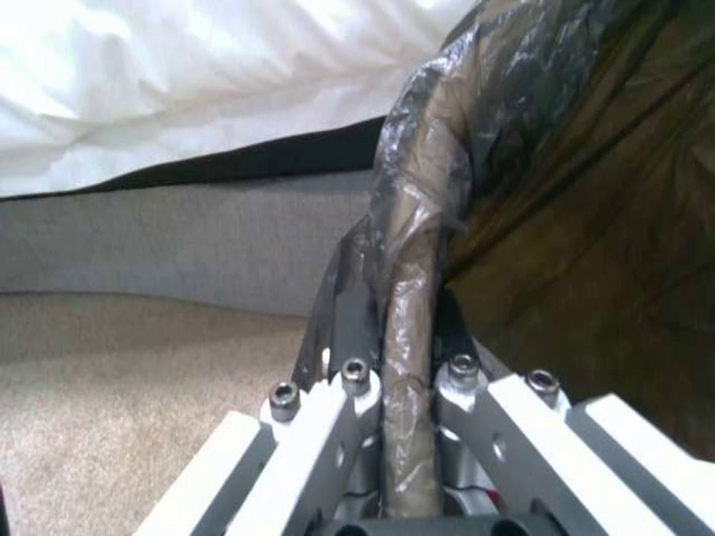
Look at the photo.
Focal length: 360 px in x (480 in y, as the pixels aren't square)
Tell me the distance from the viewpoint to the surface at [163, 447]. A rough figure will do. 41 cm
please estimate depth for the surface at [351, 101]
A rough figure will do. 37 cm
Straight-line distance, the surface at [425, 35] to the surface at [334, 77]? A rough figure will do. 9 cm
